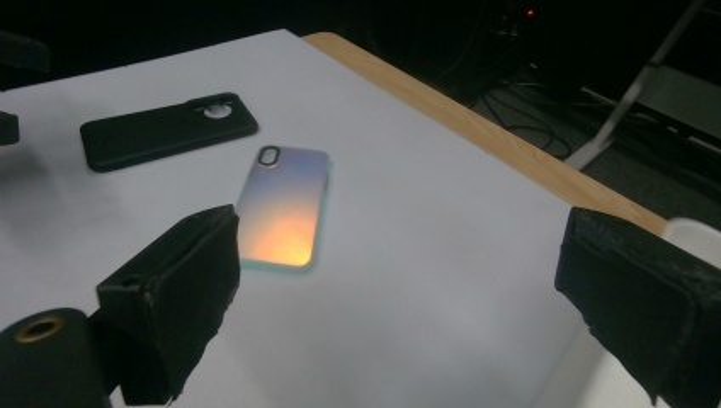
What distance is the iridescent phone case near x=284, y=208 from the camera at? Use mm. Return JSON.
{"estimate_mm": 330}
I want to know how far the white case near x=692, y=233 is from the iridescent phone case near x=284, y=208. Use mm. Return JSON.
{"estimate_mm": 299}
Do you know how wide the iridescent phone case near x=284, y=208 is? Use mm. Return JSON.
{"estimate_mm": 74}
